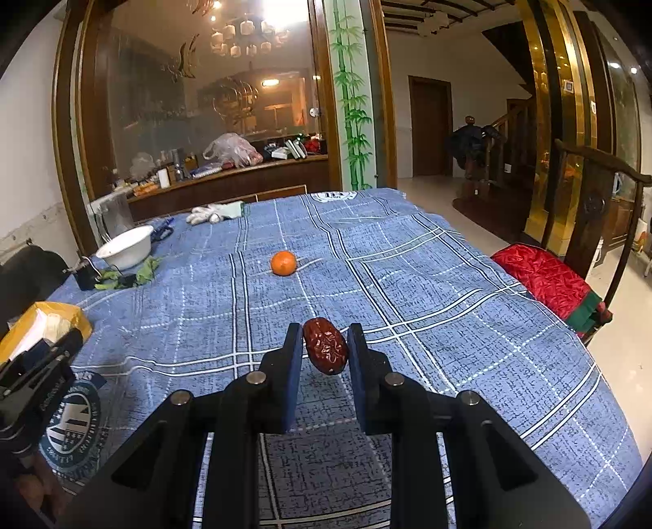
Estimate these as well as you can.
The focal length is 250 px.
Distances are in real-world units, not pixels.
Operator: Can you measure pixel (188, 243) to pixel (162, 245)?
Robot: Approximately 3.3 in.
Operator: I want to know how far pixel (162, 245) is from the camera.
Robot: Approximately 19.4 in.
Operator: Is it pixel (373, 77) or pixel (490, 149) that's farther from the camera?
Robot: Pixel (490, 149).
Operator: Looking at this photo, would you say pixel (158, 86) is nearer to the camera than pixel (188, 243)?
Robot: No.
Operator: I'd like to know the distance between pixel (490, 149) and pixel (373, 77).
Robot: Approximately 91.0 in.
